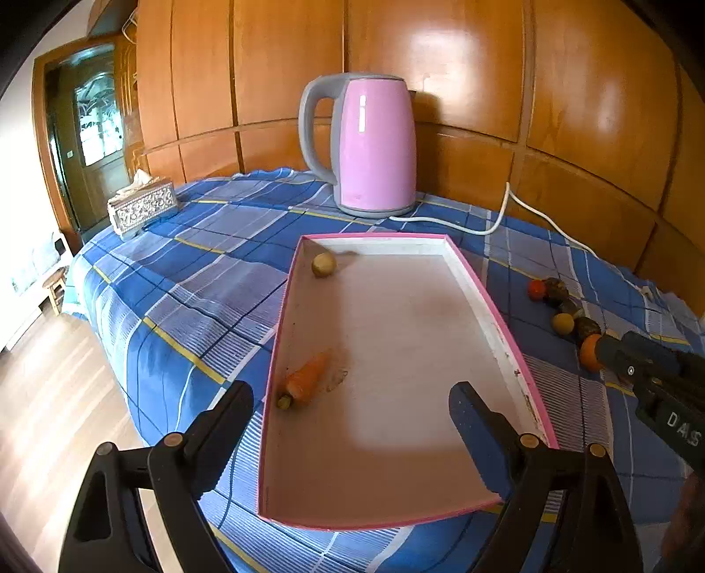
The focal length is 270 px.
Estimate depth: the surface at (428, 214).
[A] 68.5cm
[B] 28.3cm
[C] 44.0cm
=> C
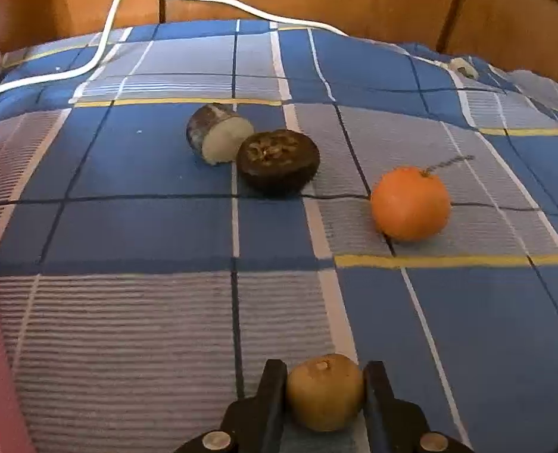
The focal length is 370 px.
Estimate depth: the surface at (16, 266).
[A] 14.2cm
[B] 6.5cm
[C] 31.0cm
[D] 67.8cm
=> A
